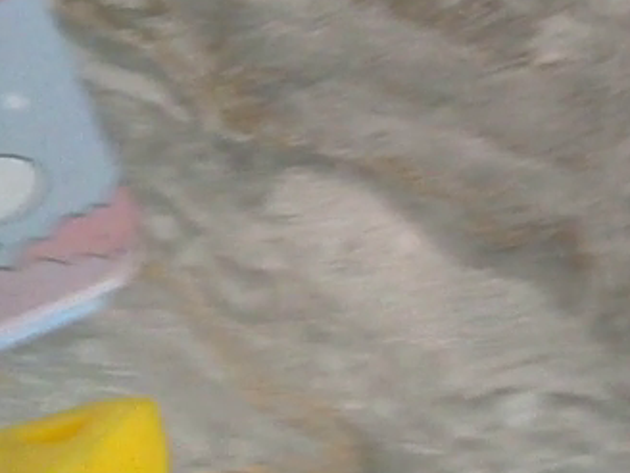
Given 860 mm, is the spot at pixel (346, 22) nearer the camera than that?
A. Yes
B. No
A
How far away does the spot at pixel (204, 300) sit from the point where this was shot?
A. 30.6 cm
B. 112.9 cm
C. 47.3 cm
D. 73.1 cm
A
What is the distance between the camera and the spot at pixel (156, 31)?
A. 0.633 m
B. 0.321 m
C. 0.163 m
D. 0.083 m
B
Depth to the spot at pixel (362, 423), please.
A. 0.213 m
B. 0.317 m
B
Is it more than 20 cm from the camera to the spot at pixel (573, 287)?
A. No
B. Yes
B
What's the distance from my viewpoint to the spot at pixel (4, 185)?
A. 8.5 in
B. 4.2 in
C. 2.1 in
A
